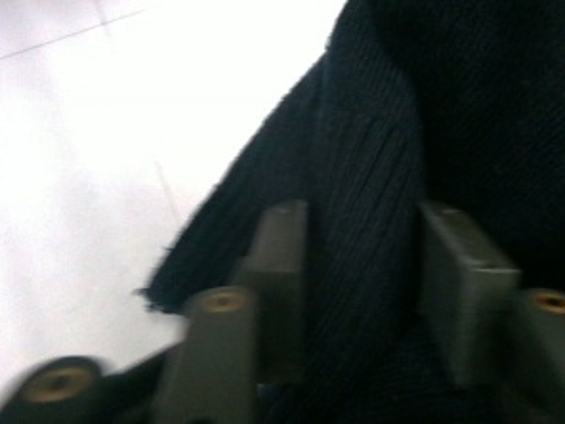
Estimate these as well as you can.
Depth reading at the spot at [401, 342], in millimeters? A rough figure will do. Tell me briefly. Answer: Around 88 mm.
the depth at the spot at [363, 228], in millimeters? A rough figure will do. Tell me briefly. Answer: Roughly 90 mm.
distance from the spot at [363, 228] to the garment near [539, 106], in millimeters? A rough figure will do. Tell me briefly. Answer: They're about 49 mm apart.
distance from camera to the garment near [539, 106], in millimeters? A rough figure will do. Tell me briefly. Answer: Its depth is about 89 mm.
